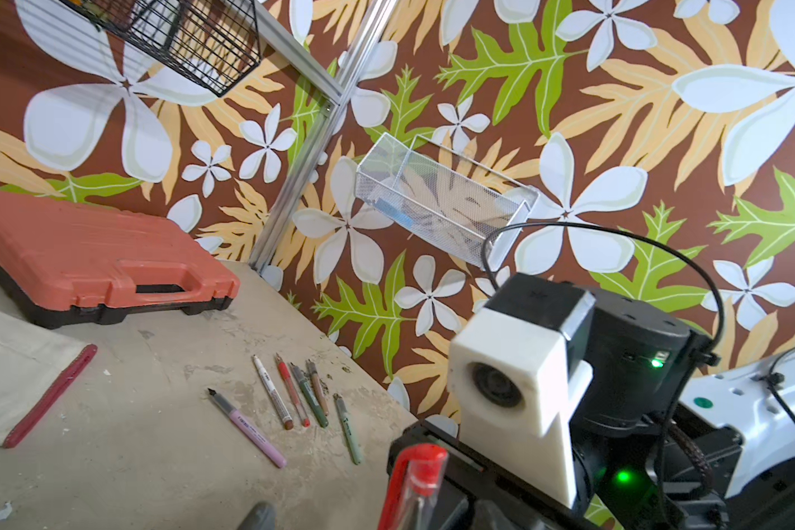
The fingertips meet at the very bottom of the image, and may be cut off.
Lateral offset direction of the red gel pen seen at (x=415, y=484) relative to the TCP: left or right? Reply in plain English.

To bring the tool in line with the red gel pen seen at (x=415, y=484), nudge it right.

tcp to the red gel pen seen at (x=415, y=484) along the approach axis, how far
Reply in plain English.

Depth-wise, along the approach, the red gel pen seen at (x=415, y=484) lies in front of the fingers by 0.008 m.

